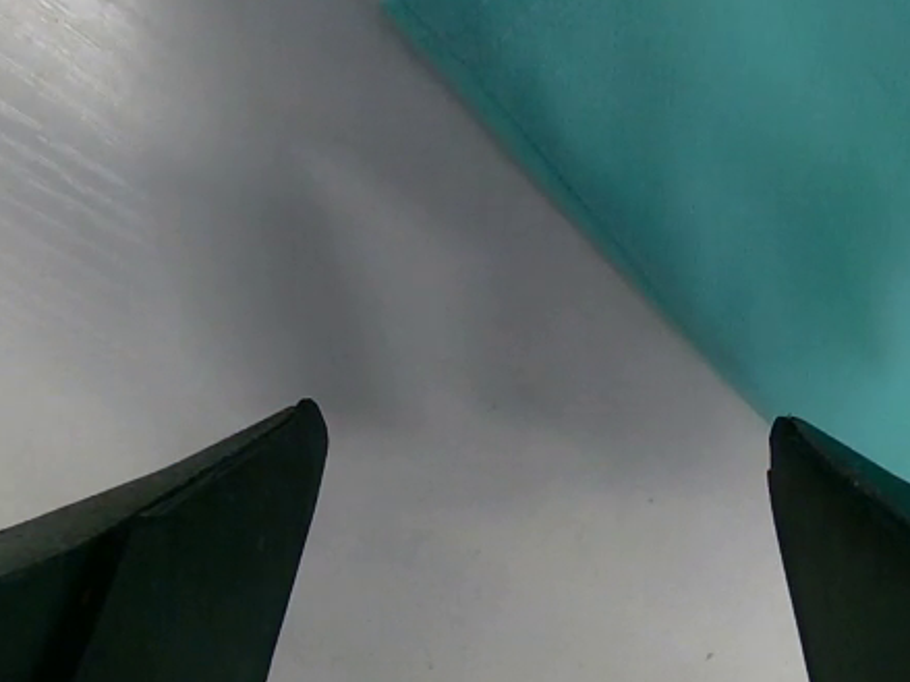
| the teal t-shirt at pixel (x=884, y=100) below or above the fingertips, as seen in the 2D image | above |
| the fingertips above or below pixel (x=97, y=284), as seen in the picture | below |
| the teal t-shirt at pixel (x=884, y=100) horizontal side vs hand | right |
